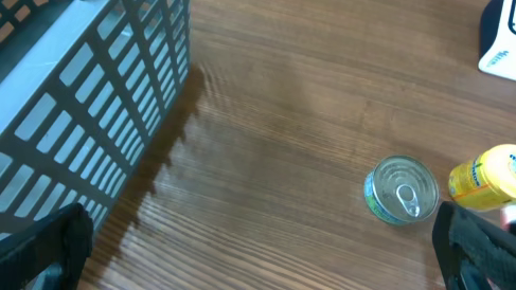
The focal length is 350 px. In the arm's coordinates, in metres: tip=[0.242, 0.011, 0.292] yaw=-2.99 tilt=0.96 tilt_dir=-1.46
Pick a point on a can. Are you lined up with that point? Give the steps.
Can: at (401, 184)
Spot straight below the gripper: (243, 269)
Gap right in the picture ≈ 0.174 m
Gap up in the picture ≈ 0.086 m
Picture right, in the arm's axes = (cos(yaw), sin(yaw)) = (cos(-2.99), sin(-2.99)) = (-0.989, -0.151)
Picture up, in the arm's axes = (-sin(yaw), cos(yaw)) = (0.151, -0.989)
Move = gap right · picture right + gap up · picture up = 0.174 · (-0.989, -0.151) + 0.086 · (0.151, -0.989) = (-0.159, -0.111) m
Goal = tip + move = (0.242, 0.011) + (-0.159, -0.111) = (0.083, -0.100) m
Length of the move = √((-0.159)² + (-0.111)²) = 0.194 m
Lined up (within 0.02 m)? 0.194 ≥ 0.02, so no
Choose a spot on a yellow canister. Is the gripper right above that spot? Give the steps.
Yellow canister: at (499, 179)
Spot straight below the gripper: (243, 269)
Gap right in the picture ≈ 0.249 m
Gap up in the picture ≈ 0.077 m
Picture right, in the arm's axes = (cos(yaw), sin(yaw)) = (cos(-2.99), sin(-2.99)) = (-0.989, -0.151)
Picture up, in the arm's axes = (-sin(yaw), cos(yaw)) = (0.151, -0.989)
Move = gap right · picture right + gap up · picture up = 0.249 · (-0.989, -0.151) + 0.077 · (0.151, -0.989) = (-0.235, -0.114) m
Goal = tip + move = (0.242, 0.011) + (-0.235, -0.114) = (0.007, -0.103) m
Length of the move = √((-0.235)² + (-0.114)²) = 0.261 m
Lined up (within 0.02 m)? 0.261 ≥ 0.02, so no
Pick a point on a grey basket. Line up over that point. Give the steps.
Grey basket: at (56, 42)
Spot straight below the gripper: (243, 269)
Gap right in the picture ≈ -0.094 m
Gap up in the picture ≈ 0.083 m
Picture right, in the arm's axes = (cos(yaw), sin(yaw)) = (cos(-2.99), sin(-2.99)) = (-0.989, -0.151)
Picture up, in the arm's axes = (-sin(yaw), cos(yaw)) = (0.151, -0.989)
Move = gap right · picture right + gap up · picture up = -0.094 · (-0.989, -0.151) + 0.083 · (0.151, -0.989) = (0.105, -0.068) m
Goal = tip + move = (0.242, 0.011) + (0.105, -0.068) = (0.347, -0.057) m
Length of the move = √(0.105² + (-0.068)²) = 0.125 m
Lined up before moving (within 0.02 m)? 0.125 ≥ 0.02, so no
